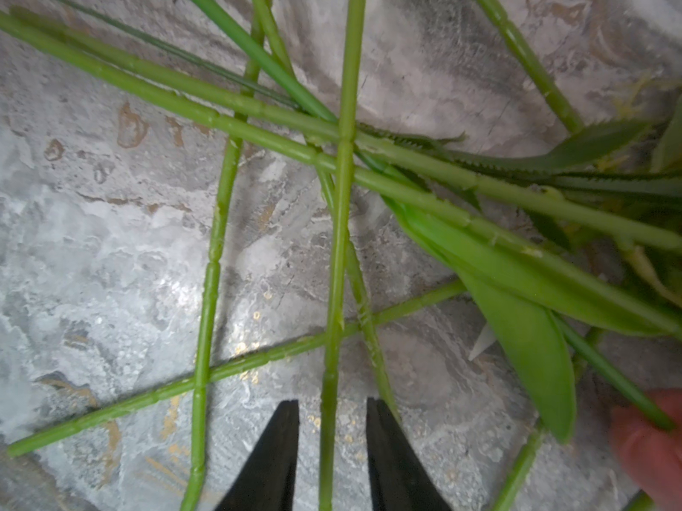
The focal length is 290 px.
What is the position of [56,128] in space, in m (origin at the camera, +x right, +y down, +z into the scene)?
(-0.118, -0.049, 0.114)

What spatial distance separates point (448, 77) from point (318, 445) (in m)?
0.15

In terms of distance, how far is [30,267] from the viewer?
0.12 meters

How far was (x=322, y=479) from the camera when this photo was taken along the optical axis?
0.10 metres

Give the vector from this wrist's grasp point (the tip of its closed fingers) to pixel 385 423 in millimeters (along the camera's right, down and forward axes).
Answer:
(14, -5, -15)

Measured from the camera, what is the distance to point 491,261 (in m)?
0.09

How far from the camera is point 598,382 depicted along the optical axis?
0.13 meters

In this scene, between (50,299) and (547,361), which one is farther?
(50,299)

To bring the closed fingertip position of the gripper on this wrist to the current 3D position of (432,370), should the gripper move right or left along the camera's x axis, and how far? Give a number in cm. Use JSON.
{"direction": "right", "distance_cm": 4.1}

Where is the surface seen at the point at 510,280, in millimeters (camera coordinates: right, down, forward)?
(53, 7, 91)

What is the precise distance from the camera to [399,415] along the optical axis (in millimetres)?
126

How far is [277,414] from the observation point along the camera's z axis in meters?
0.08

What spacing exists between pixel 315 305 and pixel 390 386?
4.6cm

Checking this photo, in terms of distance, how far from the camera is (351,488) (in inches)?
5.07

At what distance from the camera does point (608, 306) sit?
9.1cm

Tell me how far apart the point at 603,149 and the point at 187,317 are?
15.4 centimetres

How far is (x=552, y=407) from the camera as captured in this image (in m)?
0.11

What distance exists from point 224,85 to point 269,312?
0.09 metres

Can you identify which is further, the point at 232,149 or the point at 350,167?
the point at 232,149

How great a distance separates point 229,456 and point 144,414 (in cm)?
4.1

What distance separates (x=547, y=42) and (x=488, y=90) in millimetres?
28

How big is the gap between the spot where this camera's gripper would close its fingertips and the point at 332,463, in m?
0.02

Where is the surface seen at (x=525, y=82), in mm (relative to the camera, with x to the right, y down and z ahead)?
(74, -65, 115)

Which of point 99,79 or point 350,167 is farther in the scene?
point 99,79

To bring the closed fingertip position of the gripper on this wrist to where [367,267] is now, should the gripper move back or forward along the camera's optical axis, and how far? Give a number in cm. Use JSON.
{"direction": "forward", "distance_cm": 2.5}
